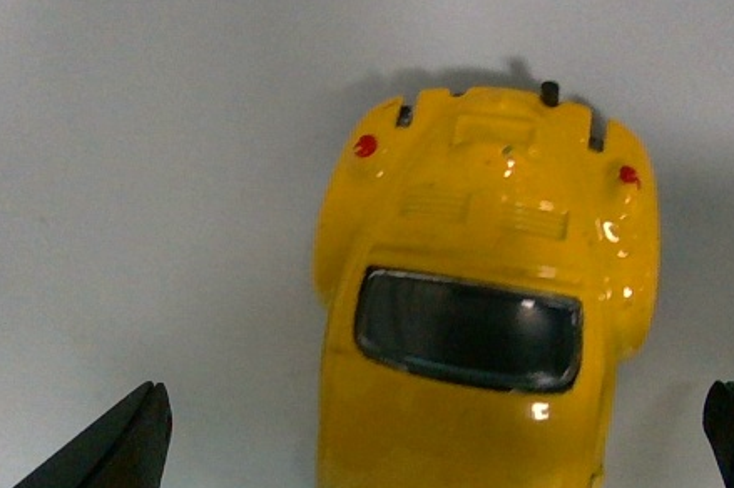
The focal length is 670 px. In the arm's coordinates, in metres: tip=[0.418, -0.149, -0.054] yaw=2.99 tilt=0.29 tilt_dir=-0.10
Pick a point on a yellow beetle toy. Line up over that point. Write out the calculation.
Yellow beetle toy: pixel (477, 371)
Going straight down, the gripper lands at: (425, 387)
Offset right in the image ≈ 0.008 m
Offset up in the image ≈ 0.019 m
Image right, in the arm's axes = (cos(yaw), sin(yaw)) = (cos(2.99), sin(2.99)) = (-0.989, 0.151)
Image up, in the arm's axes = (-sin(yaw), cos(yaw)) = (-0.151, -0.989)
Move = offset right × image right + offset up × image up = 0.008 × (-0.989, 0.151) + 0.019 × (-0.151, -0.989) = (-0.011, -0.018) m
New position = tip + move = (0.418, -0.149) + (-0.011, -0.018) = (0.407, -0.167) m
Distance to move = √((-0.011)² + (-0.018)²) = 0.021 m
Lined up before moving (within 0.02 m)? 0.021 ≥ 0.02, so no
